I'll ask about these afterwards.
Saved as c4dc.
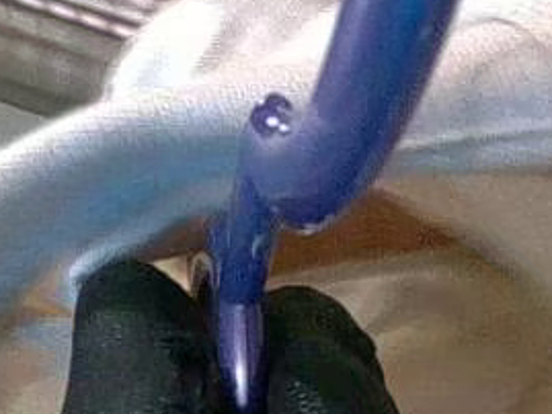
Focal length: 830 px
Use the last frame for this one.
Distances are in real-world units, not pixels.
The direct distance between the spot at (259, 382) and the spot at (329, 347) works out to 0.007 metres.
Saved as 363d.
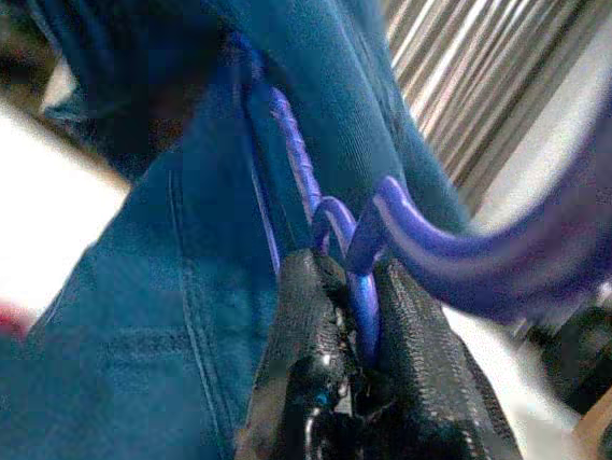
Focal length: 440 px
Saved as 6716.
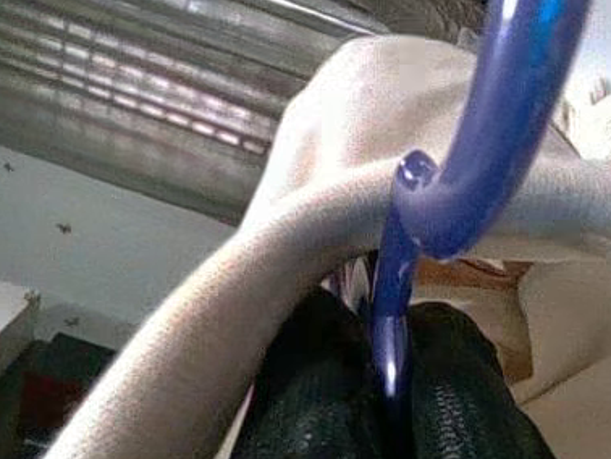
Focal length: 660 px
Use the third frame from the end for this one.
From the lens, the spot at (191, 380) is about 0.068 metres away.
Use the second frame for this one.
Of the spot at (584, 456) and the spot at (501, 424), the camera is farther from the spot at (584, 456).
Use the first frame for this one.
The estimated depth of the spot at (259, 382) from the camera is 0.075 metres.
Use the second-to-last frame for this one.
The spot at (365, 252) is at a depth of 0.071 metres.
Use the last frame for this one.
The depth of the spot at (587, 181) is 0.077 metres.
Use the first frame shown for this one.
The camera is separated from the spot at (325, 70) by 0.061 metres.
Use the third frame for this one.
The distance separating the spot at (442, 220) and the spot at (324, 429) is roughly 0.023 metres.
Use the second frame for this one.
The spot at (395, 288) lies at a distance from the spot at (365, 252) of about 0.008 metres.
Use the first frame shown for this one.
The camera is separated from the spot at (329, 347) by 0.075 metres.
